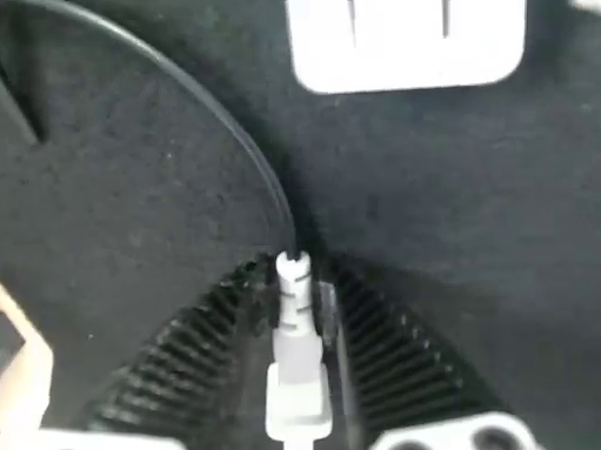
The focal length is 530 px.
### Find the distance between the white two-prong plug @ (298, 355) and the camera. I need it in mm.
about 132mm

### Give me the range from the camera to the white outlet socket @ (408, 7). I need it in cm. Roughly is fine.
about 9cm

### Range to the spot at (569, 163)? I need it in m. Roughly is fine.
about 0.10m

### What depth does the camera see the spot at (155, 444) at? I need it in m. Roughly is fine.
about 0.08m

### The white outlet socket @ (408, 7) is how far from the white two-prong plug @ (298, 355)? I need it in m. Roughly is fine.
about 0.08m

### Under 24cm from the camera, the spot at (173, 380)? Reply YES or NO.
YES

